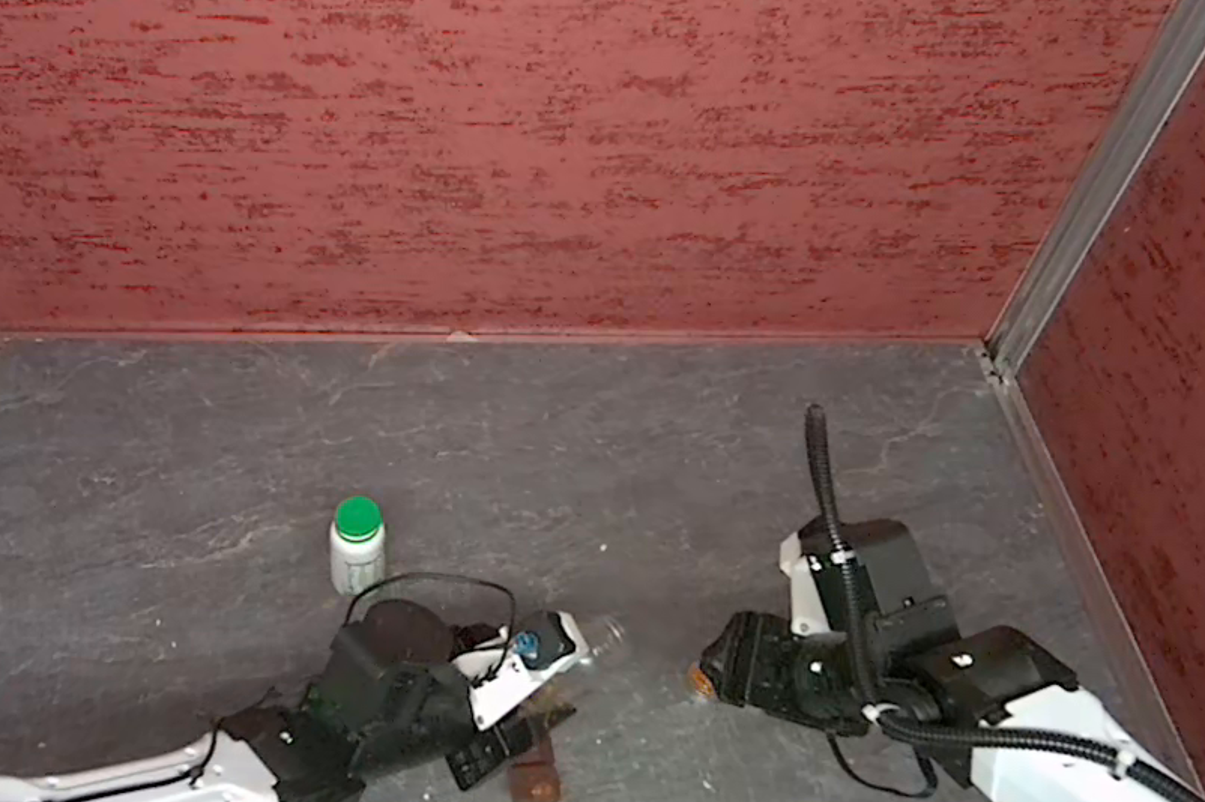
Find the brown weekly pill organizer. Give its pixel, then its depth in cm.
(534, 778), 90.1 cm
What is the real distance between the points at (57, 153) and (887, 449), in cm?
90.2
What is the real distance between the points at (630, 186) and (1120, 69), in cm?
45.7
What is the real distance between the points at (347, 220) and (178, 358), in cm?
26.0
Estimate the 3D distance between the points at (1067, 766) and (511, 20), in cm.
72.2
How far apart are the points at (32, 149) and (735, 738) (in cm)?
86.9
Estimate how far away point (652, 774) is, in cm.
92.2
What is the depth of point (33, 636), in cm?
101.0
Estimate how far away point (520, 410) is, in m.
1.18
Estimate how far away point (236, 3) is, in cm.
95.1
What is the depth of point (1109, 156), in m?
1.05
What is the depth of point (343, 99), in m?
1.02
